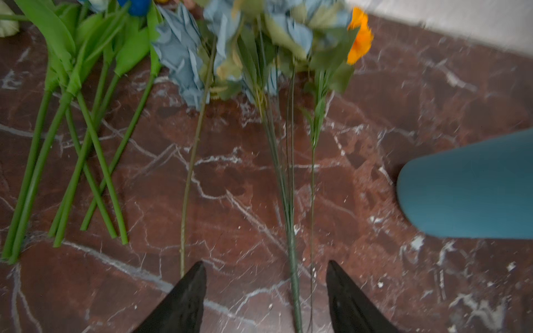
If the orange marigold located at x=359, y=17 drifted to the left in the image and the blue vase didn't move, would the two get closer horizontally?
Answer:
No.
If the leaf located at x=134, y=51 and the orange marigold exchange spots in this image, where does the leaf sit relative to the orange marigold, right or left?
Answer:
Right.
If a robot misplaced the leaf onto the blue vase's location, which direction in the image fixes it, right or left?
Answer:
Left.
